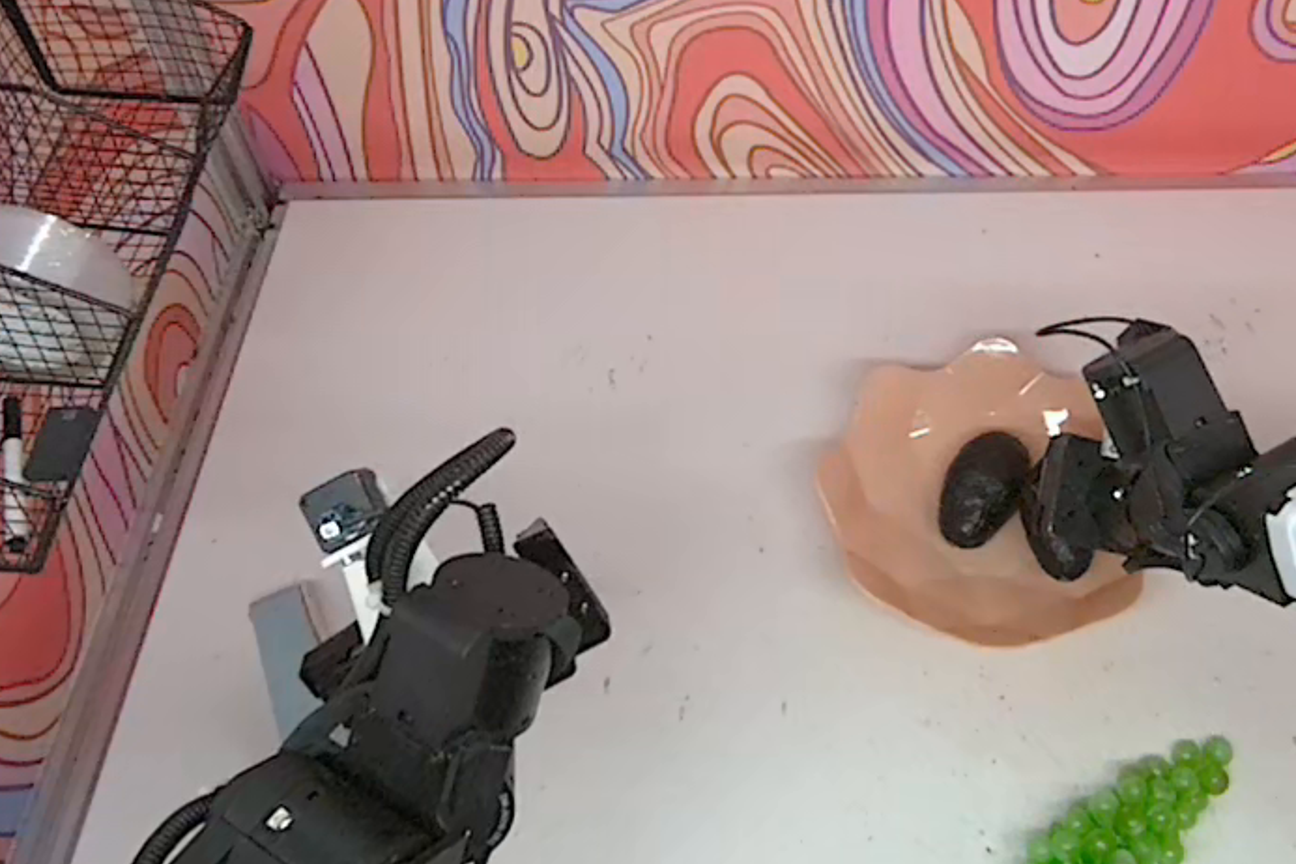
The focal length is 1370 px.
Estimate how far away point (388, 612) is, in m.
0.548
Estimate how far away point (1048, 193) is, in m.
1.267
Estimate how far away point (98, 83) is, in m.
1.014
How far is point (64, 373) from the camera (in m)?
0.763
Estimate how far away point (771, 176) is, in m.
1.276
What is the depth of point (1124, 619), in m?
0.906
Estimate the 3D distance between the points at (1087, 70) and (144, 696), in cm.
87.3
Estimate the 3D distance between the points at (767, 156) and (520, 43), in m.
0.238
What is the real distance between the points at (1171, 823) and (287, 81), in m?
0.921
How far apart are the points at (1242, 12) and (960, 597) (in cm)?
55.6
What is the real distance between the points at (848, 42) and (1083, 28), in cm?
20.1
